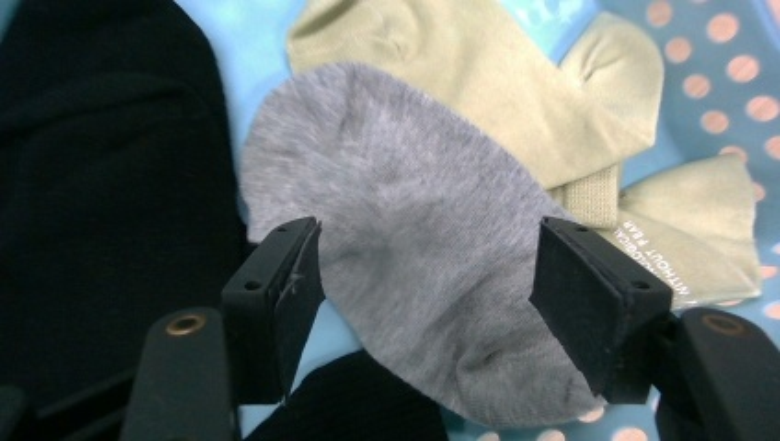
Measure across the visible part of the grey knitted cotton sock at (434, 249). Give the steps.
Real span ≈ 13.4 cm
Opposite edges: (273, 95), (597, 404)
Apparent span = √((597 - 273)² + (404 - 95)²) = 448 px
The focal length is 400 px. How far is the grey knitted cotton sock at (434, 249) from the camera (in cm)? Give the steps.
Distance = focal length · real span / apparent span = 400 · 13.4 / 448 = 12.0 cm
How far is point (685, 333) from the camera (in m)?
0.062
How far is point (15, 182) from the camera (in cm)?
10.9
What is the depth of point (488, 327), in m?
0.133
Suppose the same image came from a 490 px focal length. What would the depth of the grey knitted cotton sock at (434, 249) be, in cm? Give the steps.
Distance = focal length · real span / apparent span = 490 · 13.4 / 448 = 14.7 cm
